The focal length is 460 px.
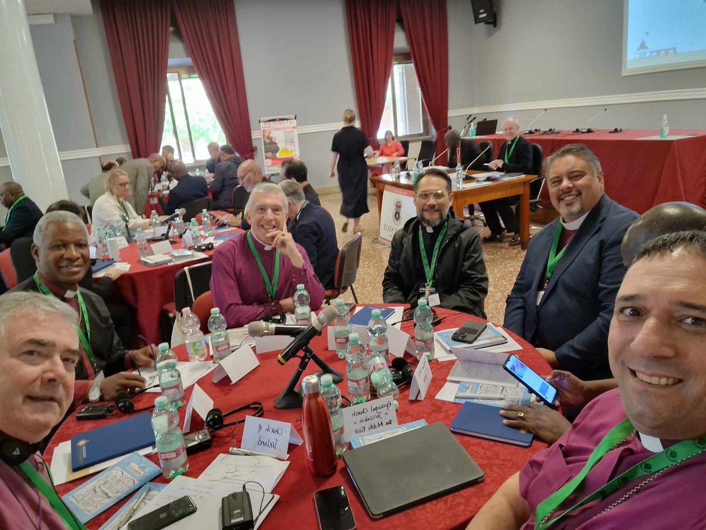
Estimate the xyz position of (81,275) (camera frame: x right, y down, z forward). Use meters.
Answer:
(-1.35, 0.05, 2.32)

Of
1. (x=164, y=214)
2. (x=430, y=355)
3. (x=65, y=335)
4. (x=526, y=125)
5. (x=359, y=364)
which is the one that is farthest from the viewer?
(x=526, y=125)

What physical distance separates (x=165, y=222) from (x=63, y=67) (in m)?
4.96

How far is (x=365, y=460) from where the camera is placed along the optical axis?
124 cm

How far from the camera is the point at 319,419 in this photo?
3.88 ft

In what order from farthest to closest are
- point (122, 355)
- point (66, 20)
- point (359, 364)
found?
point (66, 20) > point (122, 355) > point (359, 364)

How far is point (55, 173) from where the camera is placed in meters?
5.48

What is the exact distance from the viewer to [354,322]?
2098mm

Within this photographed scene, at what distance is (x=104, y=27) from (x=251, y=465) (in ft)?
30.4

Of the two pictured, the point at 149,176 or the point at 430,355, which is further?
the point at 149,176

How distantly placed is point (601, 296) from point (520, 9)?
9.19 meters

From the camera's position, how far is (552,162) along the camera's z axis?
2.41 metres

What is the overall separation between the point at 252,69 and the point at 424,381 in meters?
9.02

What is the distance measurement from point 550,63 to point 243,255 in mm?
8665

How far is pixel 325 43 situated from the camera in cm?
962

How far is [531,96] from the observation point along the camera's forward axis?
9.54 meters

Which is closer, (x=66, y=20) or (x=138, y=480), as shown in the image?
(x=138, y=480)

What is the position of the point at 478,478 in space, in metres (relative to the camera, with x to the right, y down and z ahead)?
(0.32, 0.54, 1.17)

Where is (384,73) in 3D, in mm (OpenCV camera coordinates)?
(685, -4157, 10117)

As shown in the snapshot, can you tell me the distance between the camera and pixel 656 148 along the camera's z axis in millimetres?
5262

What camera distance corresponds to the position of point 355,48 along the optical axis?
31.9 ft

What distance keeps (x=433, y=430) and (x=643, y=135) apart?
247 inches

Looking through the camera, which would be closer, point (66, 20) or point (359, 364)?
point (359, 364)
